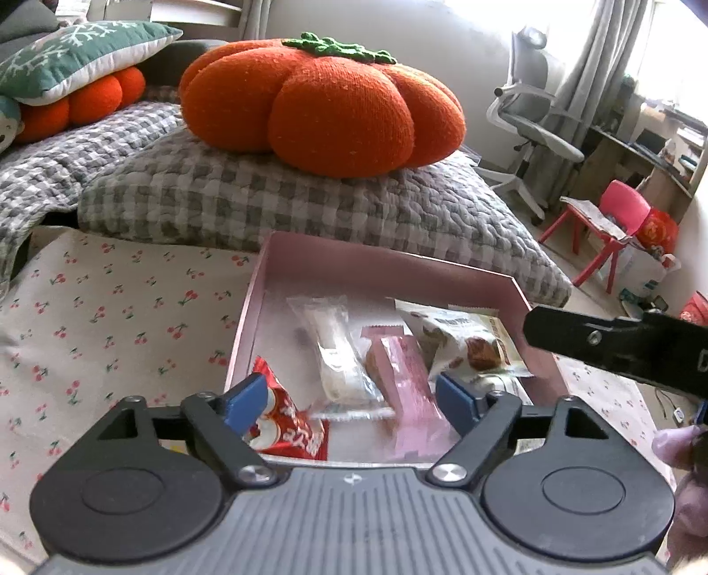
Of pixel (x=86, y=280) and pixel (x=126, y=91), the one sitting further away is pixel (x=126, y=91).
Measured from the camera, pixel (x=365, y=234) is 33.2 cm away.
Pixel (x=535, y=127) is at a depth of 130.0 cm.
